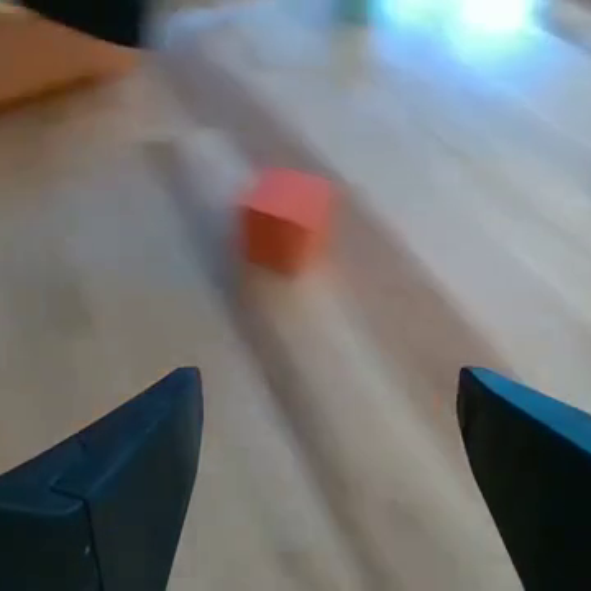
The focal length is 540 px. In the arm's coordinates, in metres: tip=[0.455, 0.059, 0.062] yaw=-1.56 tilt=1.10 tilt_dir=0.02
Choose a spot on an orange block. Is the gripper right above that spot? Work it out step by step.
Orange block: pixel (288, 202)
Where the gripper would land: (323, 515)
Error right in the image ≈ -0.011 m
Error up in the image ≈ 0.110 m
Image right, in the arm's axes = (cos(yaw), sin(yaw)) = (cos(-1.56), sin(-1.56)) = (0.011, -1.000)
Image up, in the arm's axes = (-sin(yaw), cos(yaw)) = (1.000, 0.011)
Move = error right × image right + error up × image up = -0.011 × (0.011, -1.000) + 0.110 × (1.000, 0.011) = (0.110, 0.012) m
Target = tip + move = (0.455, 0.059) + (0.110, 0.012) = (0.565, 0.071) m
Distance to move = √(0.110² + 0.012²) = 0.111 m
Lined up (within 0.02 m)? 0.111 ≥ 0.02, so no
